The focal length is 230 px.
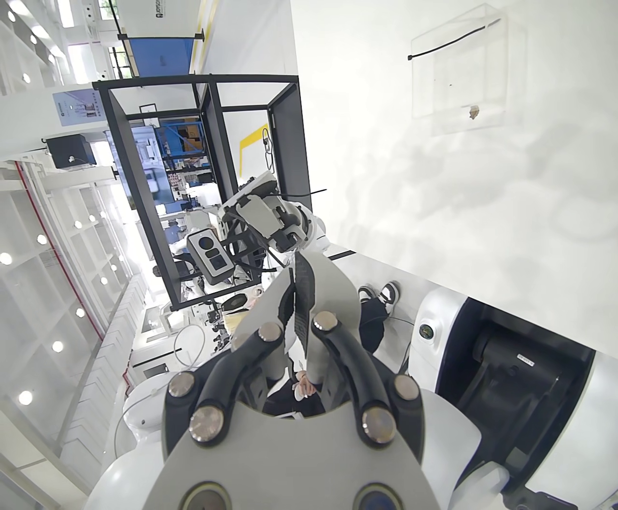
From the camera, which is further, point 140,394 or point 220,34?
point 220,34

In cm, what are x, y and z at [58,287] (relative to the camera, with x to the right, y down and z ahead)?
(-370.5, 53.0, 340.2)

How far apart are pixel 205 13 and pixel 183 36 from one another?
46.2 cm

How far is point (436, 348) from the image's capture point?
2.214ft

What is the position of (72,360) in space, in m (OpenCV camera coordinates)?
(-3.285, 1.563, 3.199)

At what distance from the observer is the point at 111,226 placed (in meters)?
4.524

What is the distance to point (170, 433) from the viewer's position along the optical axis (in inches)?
2.39

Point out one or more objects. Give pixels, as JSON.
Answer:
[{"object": "clear plastic box", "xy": [457, 121]}]

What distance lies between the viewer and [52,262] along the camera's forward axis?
134.24 inches

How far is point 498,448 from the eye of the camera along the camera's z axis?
1.889ft

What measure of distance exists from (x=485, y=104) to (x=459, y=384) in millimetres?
779

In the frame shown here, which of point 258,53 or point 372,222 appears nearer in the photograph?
point 372,222

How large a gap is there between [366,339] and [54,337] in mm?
4233

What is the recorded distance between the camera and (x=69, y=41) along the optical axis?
10.427 feet

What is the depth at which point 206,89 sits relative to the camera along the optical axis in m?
0.852

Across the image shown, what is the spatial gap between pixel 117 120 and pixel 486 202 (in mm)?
961

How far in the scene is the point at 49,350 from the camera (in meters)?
2.884
